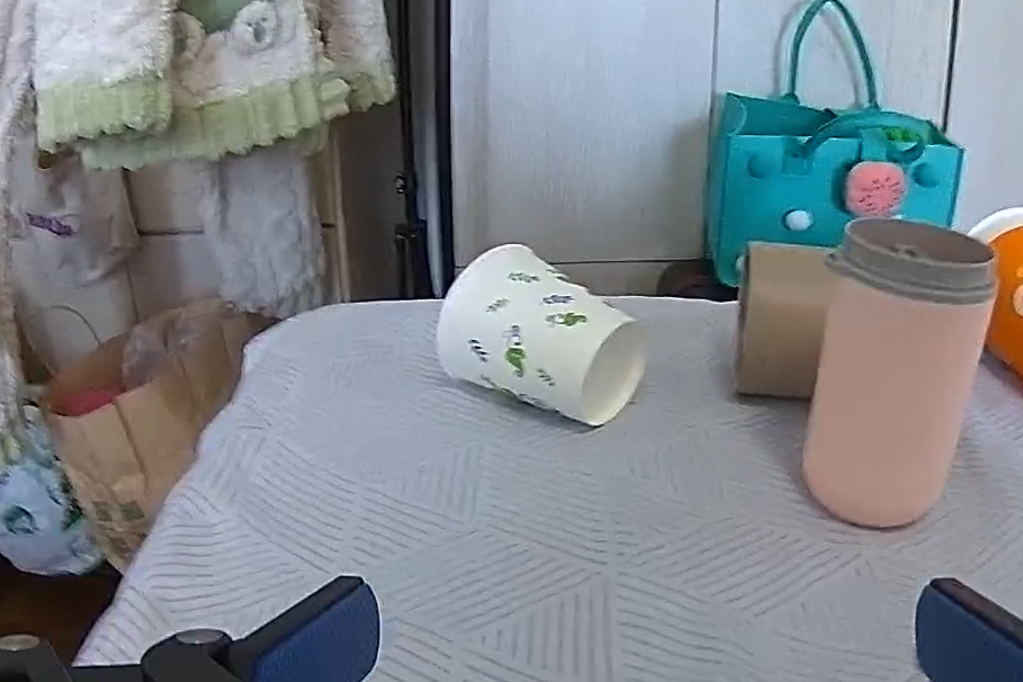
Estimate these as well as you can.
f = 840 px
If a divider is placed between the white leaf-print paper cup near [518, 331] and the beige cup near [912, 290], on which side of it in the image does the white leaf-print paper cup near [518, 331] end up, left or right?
left
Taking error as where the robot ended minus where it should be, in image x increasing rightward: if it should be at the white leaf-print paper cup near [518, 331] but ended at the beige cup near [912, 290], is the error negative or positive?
positive
